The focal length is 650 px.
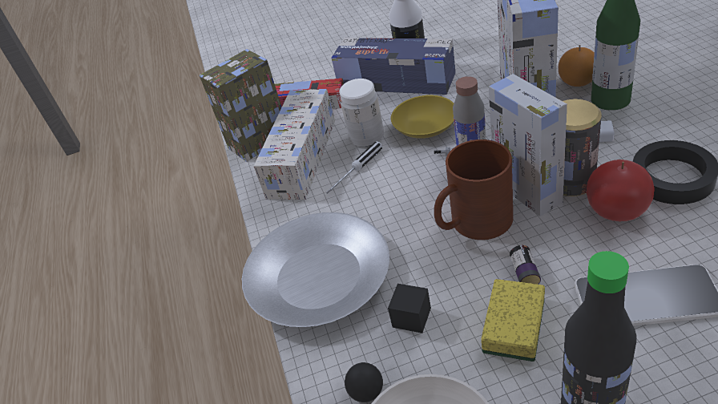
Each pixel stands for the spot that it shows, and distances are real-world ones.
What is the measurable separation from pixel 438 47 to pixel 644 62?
348mm

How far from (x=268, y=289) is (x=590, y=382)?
0.43 metres

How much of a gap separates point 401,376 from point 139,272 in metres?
1.49

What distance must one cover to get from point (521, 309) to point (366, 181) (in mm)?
346

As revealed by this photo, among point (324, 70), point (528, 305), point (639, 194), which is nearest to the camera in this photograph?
point (528, 305)

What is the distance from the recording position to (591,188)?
0.83 meters

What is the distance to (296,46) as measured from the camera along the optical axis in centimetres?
136.0

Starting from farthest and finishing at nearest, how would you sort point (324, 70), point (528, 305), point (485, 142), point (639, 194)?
point (324, 70) > point (485, 142) > point (639, 194) > point (528, 305)

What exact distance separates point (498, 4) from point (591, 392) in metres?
0.66

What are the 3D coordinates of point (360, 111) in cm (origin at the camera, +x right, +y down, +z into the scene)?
(0.2, -14.0, 101.1)

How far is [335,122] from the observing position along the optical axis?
1.13m

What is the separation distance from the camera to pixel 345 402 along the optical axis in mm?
728

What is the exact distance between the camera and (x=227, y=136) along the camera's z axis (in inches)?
43.15

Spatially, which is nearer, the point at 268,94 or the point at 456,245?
the point at 456,245

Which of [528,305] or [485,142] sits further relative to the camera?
[485,142]

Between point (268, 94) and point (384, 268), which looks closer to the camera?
point (384, 268)

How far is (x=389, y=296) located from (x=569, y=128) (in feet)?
1.02

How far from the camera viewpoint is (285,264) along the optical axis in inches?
35.30

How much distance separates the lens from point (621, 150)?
37.39 inches

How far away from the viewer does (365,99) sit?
1002 mm

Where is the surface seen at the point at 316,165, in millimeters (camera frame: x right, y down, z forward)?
(-69, -58, 1038)

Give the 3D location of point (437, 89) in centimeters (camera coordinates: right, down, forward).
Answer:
(13.7, -19.6, 113.0)

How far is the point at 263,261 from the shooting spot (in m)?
0.89
